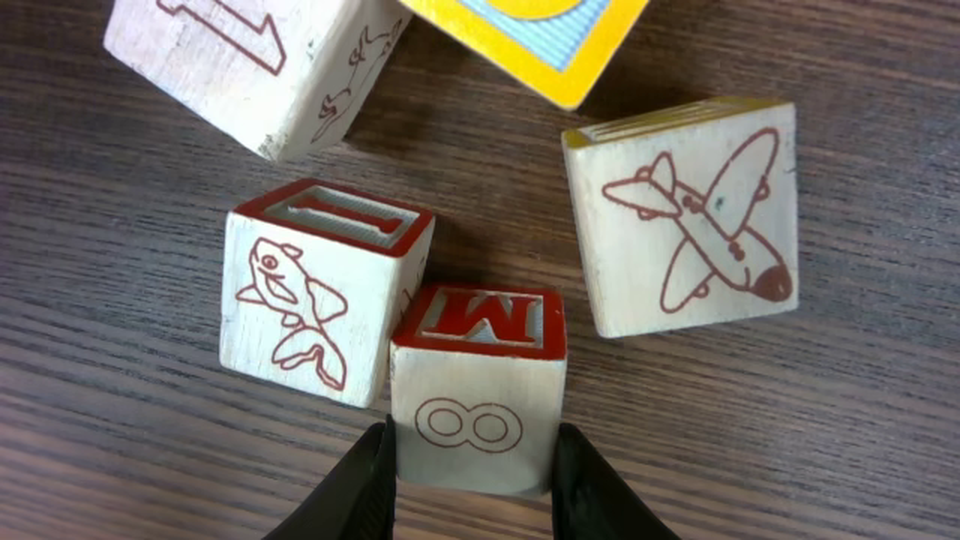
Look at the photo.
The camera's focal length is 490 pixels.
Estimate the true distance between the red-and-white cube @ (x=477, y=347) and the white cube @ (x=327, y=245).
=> 29 millimetres
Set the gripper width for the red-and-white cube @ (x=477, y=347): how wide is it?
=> 28 millimetres
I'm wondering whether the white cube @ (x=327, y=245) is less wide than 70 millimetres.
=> yes
